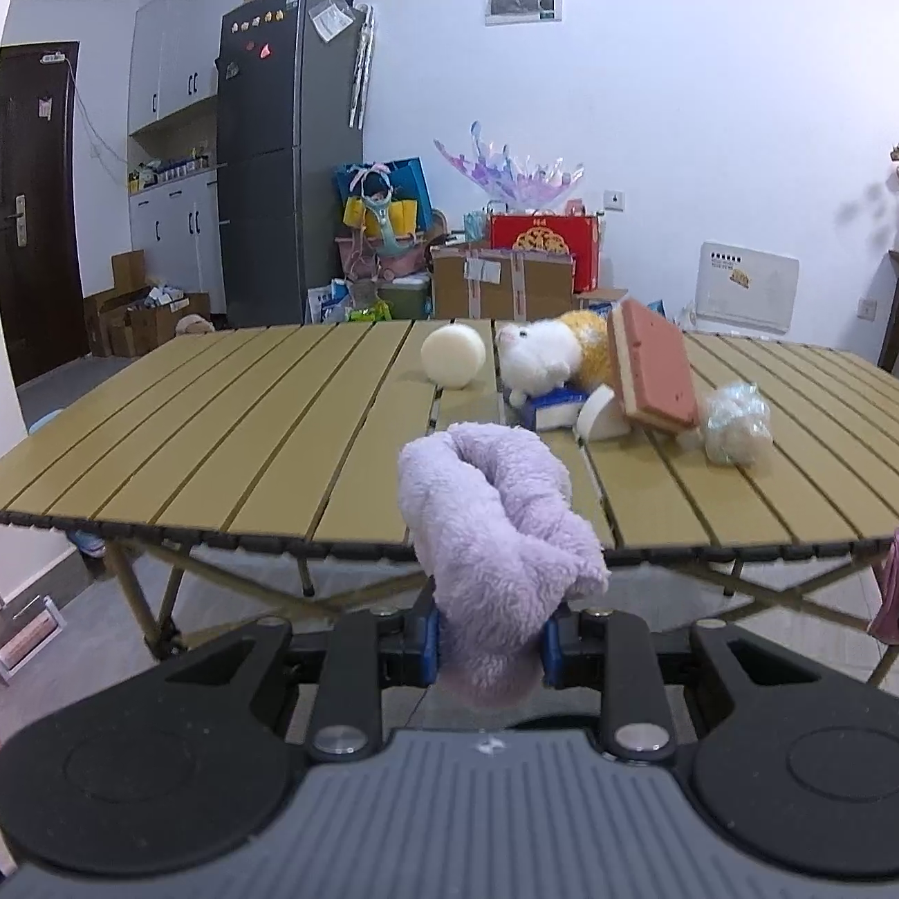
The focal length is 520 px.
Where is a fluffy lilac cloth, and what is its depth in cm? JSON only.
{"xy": [497, 524], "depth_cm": 12.1}
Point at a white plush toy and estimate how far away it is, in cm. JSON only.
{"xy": [545, 351], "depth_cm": 38.4}
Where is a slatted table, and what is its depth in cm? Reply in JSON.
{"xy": [220, 429], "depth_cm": 41.7}
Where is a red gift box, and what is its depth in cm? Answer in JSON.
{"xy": [545, 240], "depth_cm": 173.9}
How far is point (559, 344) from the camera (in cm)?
39.5
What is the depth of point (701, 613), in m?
0.90
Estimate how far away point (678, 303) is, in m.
2.09
